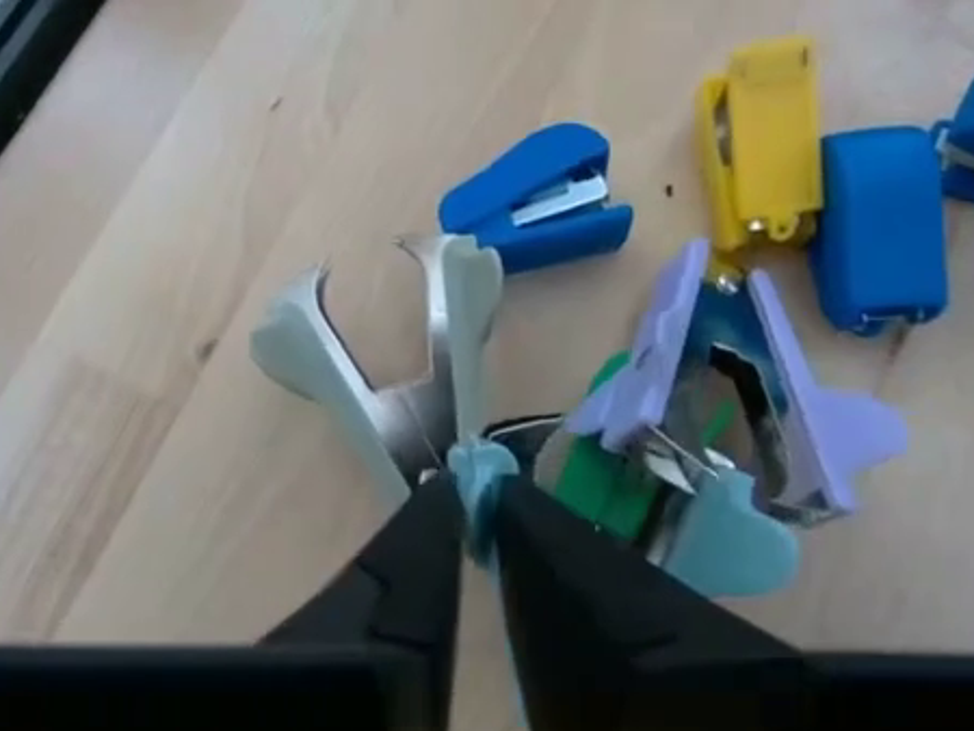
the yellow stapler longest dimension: 3.8 cm
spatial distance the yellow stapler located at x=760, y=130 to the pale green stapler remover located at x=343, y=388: 9.6 cm
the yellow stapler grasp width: 2.5 cm
